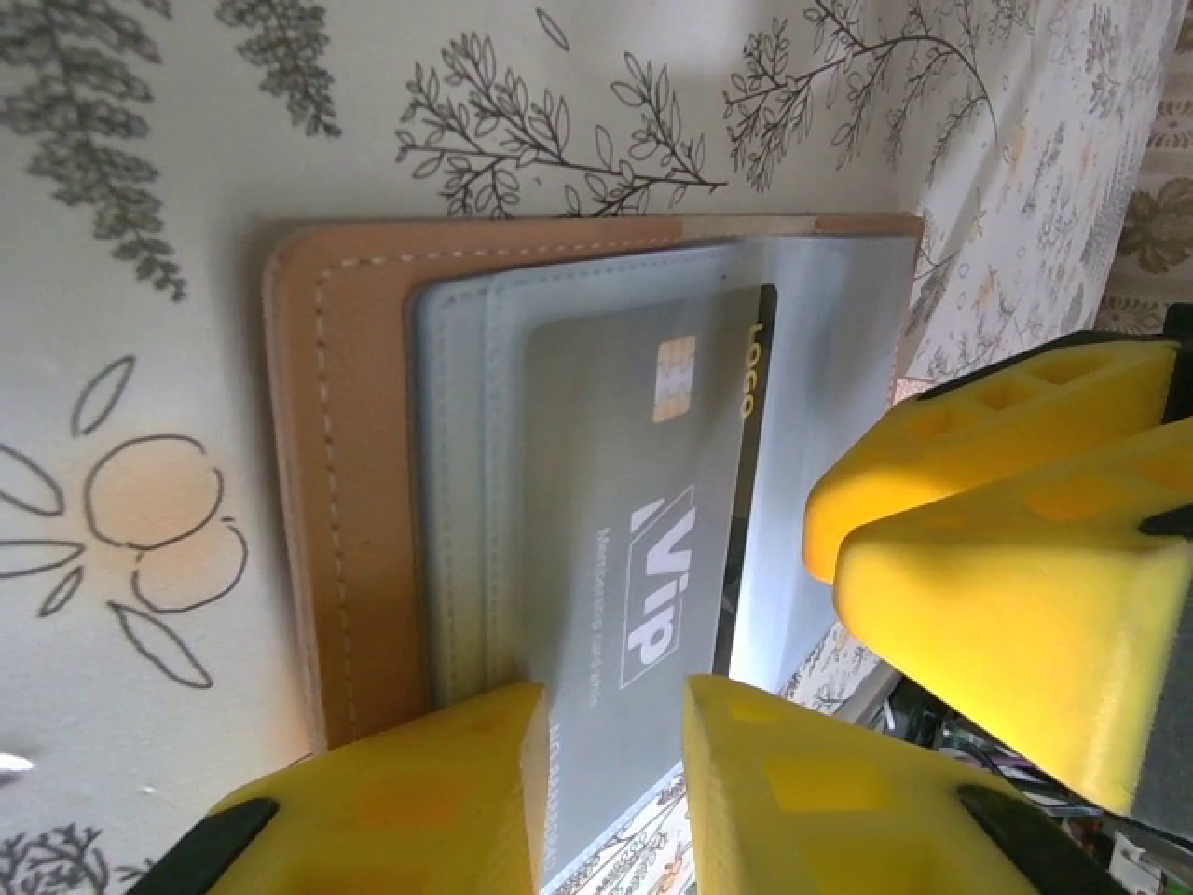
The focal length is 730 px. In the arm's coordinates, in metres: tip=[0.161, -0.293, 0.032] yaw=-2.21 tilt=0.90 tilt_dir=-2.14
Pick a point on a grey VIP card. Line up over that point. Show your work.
Grey VIP card: pixel (625, 562)
Where the gripper would land: (559, 682)
Offset right in the image ≈ 0.014 m
Offset up in the image ≈ 0.012 m
Image right, in the arm's axes = (cos(yaw), sin(yaw)) = (cos(-2.21), sin(-2.21)) = (-0.597, -0.803)
Image up, in the arm's axes = (-sin(yaw), cos(yaw)) = (0.803, -0.597)
Move = offset right × image right + offset up × image up = 0.014 × (-0.597, -0.803) + 0.012 × (0.803, -0.597) = (0.001, -0.018) m
Goal = tip + move = (0.161, -0.293) + (0.001, -0.018) = (0.162, -0.311) m
Distance to move = √(0.001² + (-0.018)²) = 0.018 m
Lined up before the move (within 0.02 m)? 0.018 < 0.02, so yes
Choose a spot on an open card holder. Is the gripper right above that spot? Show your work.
Open card holder: pixel (356, 468)
Where the gripper would land: (559, 682)
Offset right in the image ≈ -0.023 m
Offset up in the image ≈ 0.040 m
Image right, in the arm's axes = (cos(yaw), sin(yaw)) = (cos(-2.21), sin(-2.21)) = (-0.597, -0.803)
Image up, in the arm's axes = (-sin(yaw), cos(yaw)) = (0.803, -0.597)
Move = offset right × image right + offset up × image up = -0.023 × (-0.597, -0.803) + 0.040 × (0.803, -0.597) = (0.046, -0.005) m
Goal = tip + move = (0.161, -0.293) + (0.046, -0.005) = (0.207, -0.298) m
Distance to move = √(0.046² + (-0.005)²) = 0.046 m
Lined up (within 0.02 m)? 0.046 ≥ 0.02, so no
